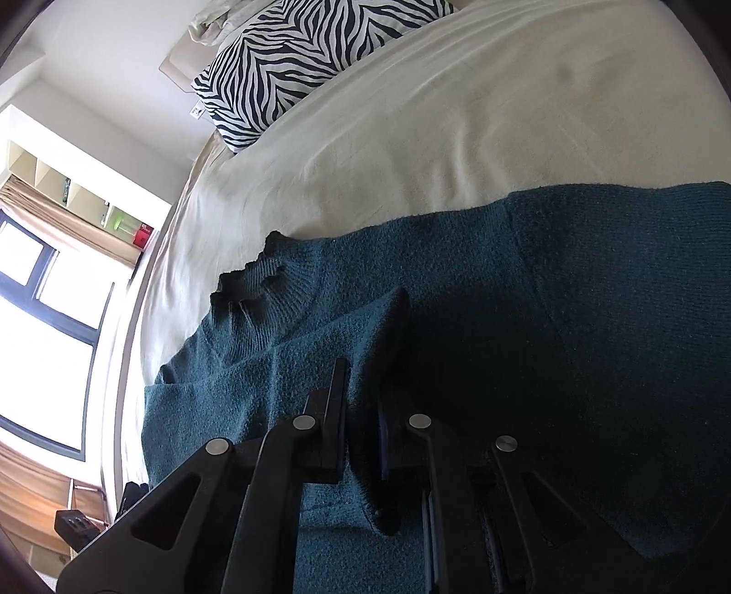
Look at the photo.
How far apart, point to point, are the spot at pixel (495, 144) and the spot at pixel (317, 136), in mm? Approx. 225 millimetres
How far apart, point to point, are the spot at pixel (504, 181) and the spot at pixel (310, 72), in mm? Approx. 523 millimetres
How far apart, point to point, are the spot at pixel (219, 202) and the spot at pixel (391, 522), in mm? Approx. 516 millimetres
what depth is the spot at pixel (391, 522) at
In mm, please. Approx. 89 millimetres
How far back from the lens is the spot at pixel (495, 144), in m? Approx. 0.146 metres
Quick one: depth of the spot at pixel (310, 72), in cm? Approx. 43.4 centimetres
